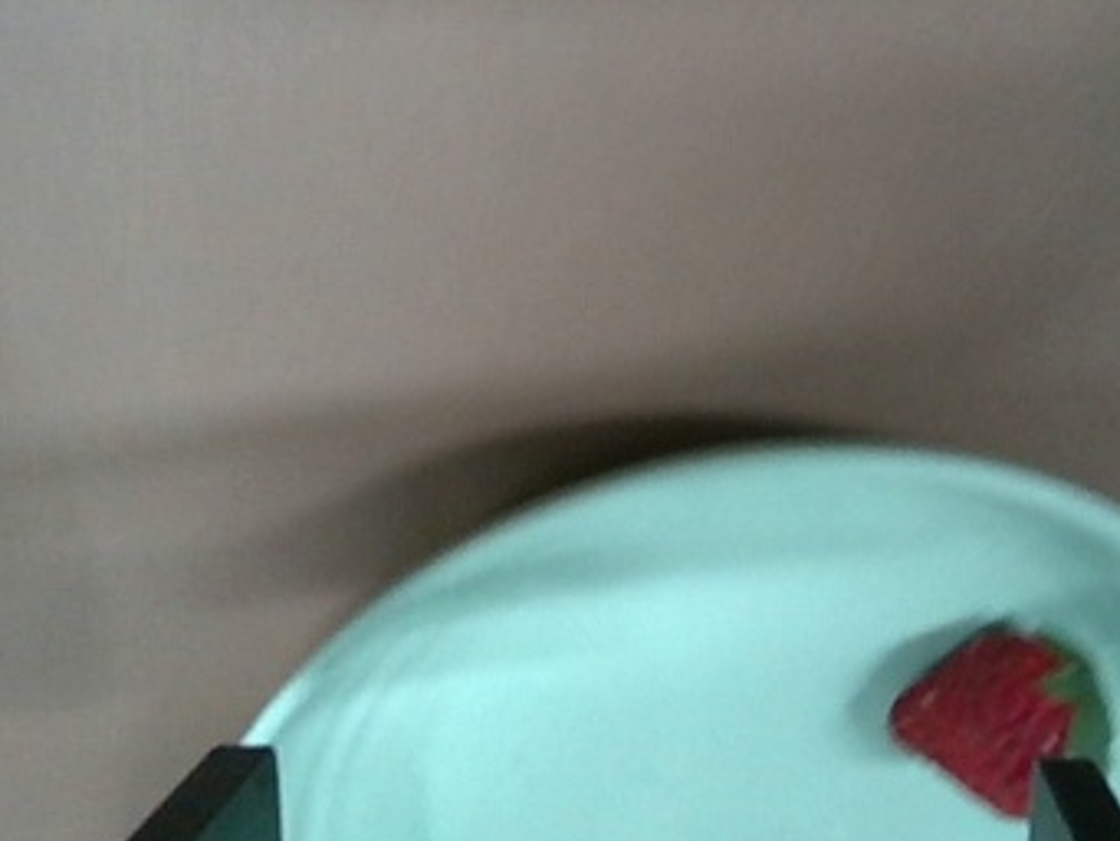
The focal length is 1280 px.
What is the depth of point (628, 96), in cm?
18.4
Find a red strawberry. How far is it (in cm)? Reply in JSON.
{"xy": [1009, 698], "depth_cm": 21.7}
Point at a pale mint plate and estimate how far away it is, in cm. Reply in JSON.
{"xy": [592, 744], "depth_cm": 22.8}
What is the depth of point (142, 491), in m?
0.199
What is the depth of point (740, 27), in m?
0.182
